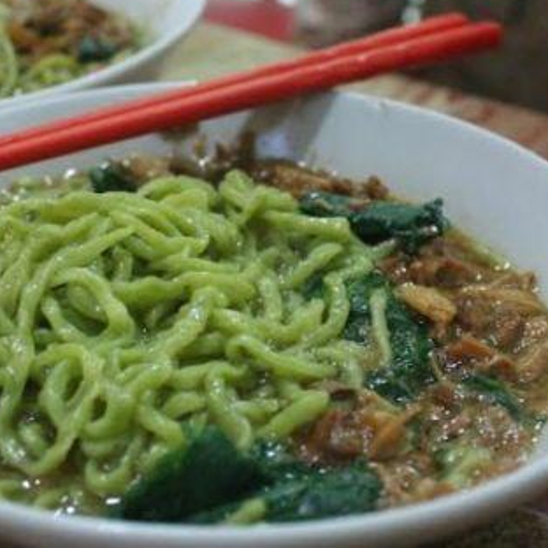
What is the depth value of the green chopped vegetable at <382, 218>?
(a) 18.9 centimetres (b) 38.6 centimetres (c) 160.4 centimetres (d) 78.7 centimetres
b
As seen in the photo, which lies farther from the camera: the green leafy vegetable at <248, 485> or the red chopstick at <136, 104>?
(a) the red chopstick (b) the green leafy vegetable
a
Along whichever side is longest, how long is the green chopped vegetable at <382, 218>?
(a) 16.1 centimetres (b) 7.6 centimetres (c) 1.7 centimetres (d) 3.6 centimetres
d
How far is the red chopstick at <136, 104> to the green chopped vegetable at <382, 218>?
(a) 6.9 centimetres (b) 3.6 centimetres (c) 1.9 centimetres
a
